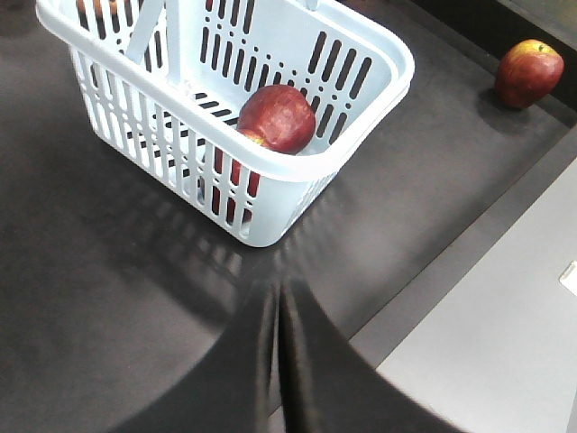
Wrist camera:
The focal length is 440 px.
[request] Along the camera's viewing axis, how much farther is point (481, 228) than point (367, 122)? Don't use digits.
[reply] seven centimetres
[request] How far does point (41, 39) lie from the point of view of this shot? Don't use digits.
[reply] fifty-two centimetres
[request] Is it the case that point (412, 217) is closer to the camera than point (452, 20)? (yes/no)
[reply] yes
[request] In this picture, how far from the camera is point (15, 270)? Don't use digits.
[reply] thirty-four centimetres
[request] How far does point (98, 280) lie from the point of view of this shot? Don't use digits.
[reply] thirty-five centimetres
